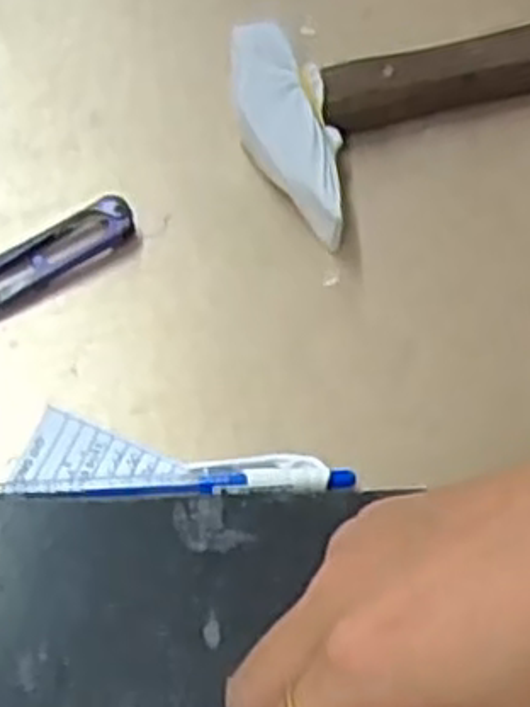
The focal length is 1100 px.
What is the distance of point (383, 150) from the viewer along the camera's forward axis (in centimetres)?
45.3

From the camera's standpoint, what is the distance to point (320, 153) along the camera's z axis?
16.95 inches

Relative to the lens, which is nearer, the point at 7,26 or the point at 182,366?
the point at 182,366

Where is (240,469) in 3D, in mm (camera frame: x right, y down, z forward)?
(-8, 40, 376)

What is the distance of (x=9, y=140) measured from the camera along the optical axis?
45.6 cm

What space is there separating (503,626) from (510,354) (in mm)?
161

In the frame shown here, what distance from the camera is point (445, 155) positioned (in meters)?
0.457

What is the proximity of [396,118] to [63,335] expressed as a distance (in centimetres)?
15.9

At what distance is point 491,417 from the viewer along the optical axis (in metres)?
0.384

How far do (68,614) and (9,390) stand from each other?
0.323 ft

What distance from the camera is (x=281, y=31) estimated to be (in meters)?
0.464

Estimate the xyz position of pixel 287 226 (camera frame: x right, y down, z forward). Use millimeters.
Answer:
(9, -48, 434)

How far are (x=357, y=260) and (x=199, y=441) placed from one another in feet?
0.313

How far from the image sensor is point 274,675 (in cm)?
27.9

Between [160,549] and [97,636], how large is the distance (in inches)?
1.37

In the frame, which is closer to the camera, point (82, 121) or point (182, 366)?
point (182, 366)

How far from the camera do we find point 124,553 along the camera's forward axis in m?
0.346

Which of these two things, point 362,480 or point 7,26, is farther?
point 7,26

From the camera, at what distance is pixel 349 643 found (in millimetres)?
258

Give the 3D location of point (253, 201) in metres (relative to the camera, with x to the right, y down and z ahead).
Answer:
(-0.005, -0.058, 0.440)

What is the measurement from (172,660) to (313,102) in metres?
0.223

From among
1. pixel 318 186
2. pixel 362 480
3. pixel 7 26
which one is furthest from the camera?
pixel 7 26

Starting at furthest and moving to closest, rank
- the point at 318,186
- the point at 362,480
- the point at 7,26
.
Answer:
the point at 7,26
the point at 318,186
the point at 362,480
